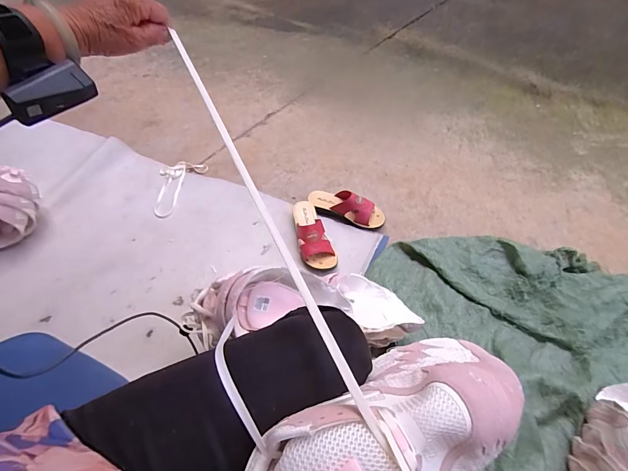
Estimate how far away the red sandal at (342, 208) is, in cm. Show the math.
Opposite edges: (311, 192), (384, 223)
Physical size ≈ 22.8 cm
Size in pixels = sqrt((384 - 311)^2 + (223 - 192)^2) = 79 px
Focal length ≈ 340 px
Distance = focal length * physical size / size in pixels = 340 * 22.8 / 79 = 98.1 cm
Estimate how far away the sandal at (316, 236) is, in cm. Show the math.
Opposite edges: (297, 202), (327, 270)
Physical size ≈ 20.0 cm
Size in pixels = sqrt((327 - 297)^2 + (270 - 202)^2) = 74 px
Distance = focal length * physical size / size in pixels = 340 * 20.0 / 74 = 91.9 cm
